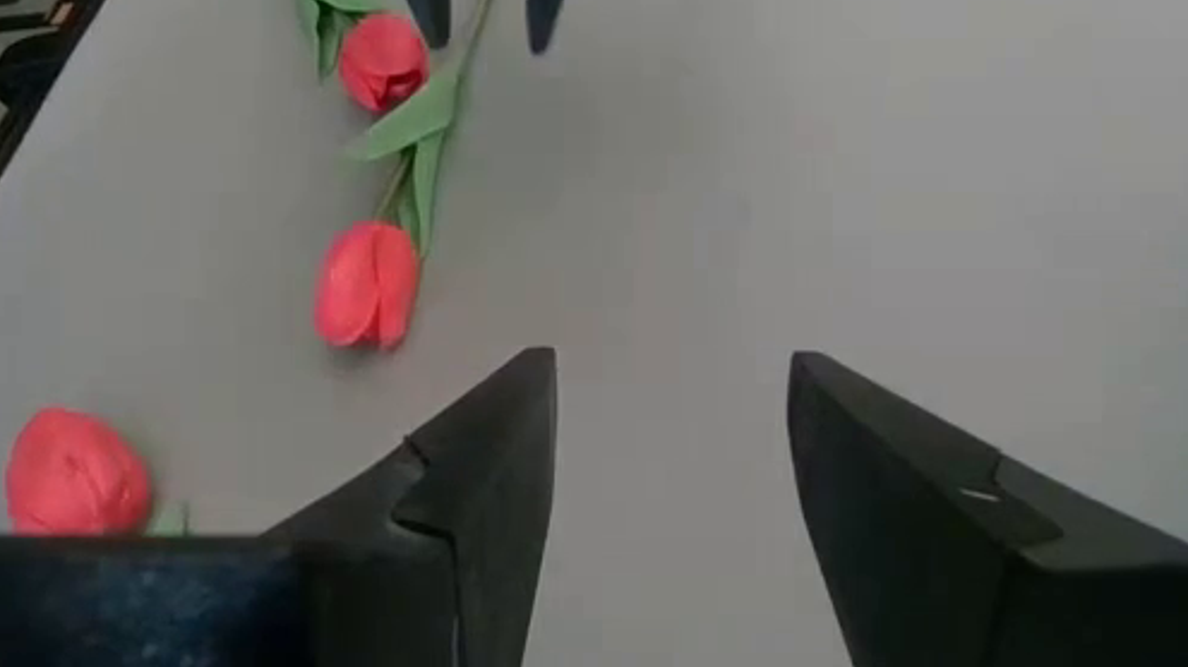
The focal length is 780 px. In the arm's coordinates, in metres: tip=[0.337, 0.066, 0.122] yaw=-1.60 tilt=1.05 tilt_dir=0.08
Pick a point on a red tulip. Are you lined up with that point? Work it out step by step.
Red tulip: at (366, 298)
Going straight down, the gripper lands at: (729, 604)
Error right in the image ≈ -0.106 m
Error up in the image ≈ 0.089 m
Image right, in the arm's axes = (cos(yaw), sin(yaw)) = (cos(-1.60), sin(-1.60)) = (-0.029, -1.000)
Image up, in the arm's axes = (-sin(yaw), cos(yaw)) = (1.000, -0.029)
Move = error right × image right + error up × image up = -0.106 × (-0.029, -1.000) + 0.089 × (1.000, -0.029) = (0.092, 0.103) m
Goal = tip + move = (0.337, 0.066) + (0.092, 0.103) = (0.429, 0.169) m
Distance to move = √(0.092² + 0.103²) = 0.138 m
Lined up (within 0.02 m)? 0.138 ≥ 0.02, so no
